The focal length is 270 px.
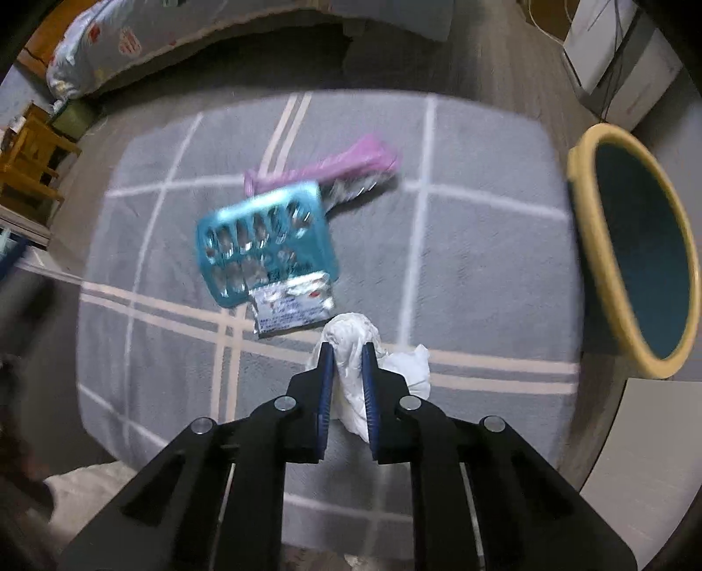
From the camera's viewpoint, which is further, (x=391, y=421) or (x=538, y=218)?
(x=538, y=218)

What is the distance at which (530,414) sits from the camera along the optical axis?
0.463 ft

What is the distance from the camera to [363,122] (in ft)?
0.654

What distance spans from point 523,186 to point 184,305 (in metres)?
0.290

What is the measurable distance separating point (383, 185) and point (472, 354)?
133mm

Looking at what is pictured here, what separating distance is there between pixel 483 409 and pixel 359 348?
0.105m

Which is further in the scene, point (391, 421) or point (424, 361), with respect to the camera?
point (424, 361)

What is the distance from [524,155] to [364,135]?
0.140 metres

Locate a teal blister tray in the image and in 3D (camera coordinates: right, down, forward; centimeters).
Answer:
(263, 245), at (-5.5, -2.8, 17.1)

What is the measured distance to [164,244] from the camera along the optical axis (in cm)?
20.5

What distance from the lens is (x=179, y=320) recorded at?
0.190 metres

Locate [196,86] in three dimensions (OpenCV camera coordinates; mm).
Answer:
(-478, -638, 573)

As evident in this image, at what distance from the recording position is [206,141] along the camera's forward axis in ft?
0.722

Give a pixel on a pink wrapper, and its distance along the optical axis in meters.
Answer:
(334,168), 0.167 meters

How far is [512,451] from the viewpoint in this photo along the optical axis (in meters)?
0.051

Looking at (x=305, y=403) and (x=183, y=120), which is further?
(x=183, y=120)

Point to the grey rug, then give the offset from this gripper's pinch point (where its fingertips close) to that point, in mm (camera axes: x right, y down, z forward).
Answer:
(483, 272), offset (91, -47, 37)

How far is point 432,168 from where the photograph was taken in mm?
184

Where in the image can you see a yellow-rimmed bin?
(636,254)

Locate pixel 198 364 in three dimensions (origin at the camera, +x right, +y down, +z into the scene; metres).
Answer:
(-0.117, 0.060, 0.182)

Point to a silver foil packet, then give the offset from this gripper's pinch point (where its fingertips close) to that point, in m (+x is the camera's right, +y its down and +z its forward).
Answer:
(292, 309), offset (-0.037, -0.022, 0.043)

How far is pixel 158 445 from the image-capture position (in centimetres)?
17.0

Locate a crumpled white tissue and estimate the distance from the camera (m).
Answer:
(351, 338), 0.118 m
